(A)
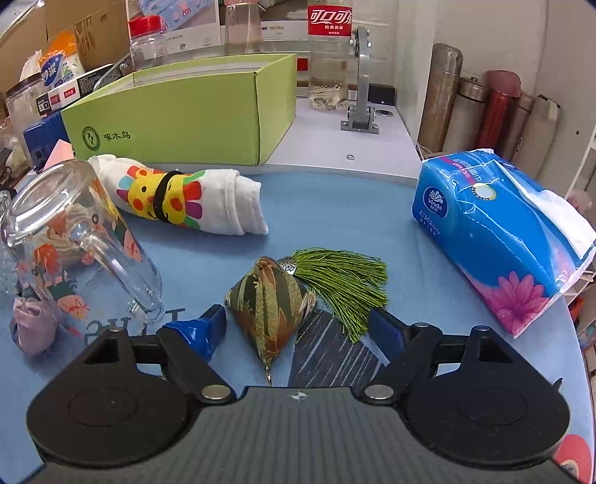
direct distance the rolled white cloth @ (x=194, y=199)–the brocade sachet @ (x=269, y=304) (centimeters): 9.4
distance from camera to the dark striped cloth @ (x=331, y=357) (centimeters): 14.2
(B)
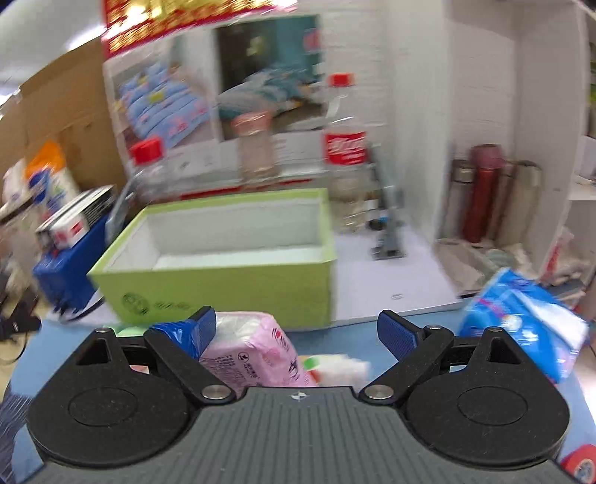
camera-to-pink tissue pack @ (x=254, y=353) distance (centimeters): 11.8
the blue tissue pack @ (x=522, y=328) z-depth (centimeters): 19.2
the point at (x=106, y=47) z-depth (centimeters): 33.3
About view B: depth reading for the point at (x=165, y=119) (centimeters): 43.2
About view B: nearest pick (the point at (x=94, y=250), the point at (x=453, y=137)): point at (x=94, y=250)
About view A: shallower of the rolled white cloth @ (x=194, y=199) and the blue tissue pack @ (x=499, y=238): blue tissue pack
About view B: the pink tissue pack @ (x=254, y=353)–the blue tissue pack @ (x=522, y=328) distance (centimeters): 24.6
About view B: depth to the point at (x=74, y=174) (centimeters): 47.2
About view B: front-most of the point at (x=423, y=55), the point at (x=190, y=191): point at (x=423, y=55)
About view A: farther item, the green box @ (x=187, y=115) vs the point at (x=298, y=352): green box @ (x=187, y=115)
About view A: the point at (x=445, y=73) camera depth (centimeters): 36.6
